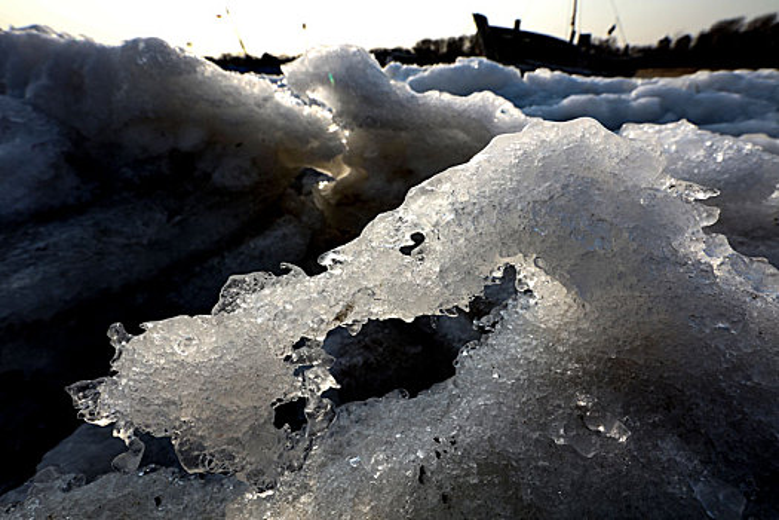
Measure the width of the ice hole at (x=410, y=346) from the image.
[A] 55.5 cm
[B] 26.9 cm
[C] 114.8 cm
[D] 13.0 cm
D
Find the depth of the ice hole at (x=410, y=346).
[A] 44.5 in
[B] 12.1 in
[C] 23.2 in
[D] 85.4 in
B
